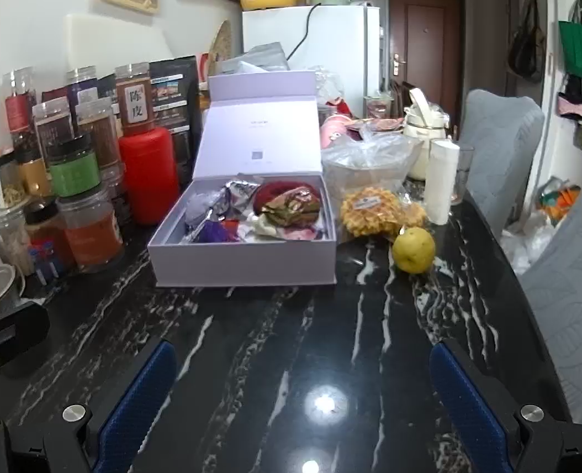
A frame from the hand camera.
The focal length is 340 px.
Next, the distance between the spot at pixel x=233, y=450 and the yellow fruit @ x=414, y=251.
28.4 cm.
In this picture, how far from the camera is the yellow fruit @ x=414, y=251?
37.6 cm.
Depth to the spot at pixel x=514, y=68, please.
172.7 cm.
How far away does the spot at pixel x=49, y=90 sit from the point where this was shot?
45.9 cm.
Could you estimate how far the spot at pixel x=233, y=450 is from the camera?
21.8 cm.
